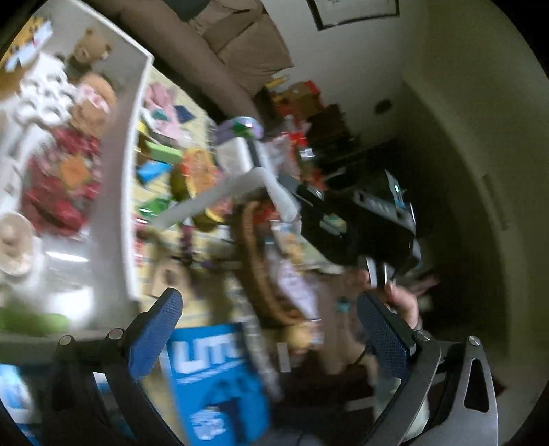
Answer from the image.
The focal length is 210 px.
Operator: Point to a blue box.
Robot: (219, 384)
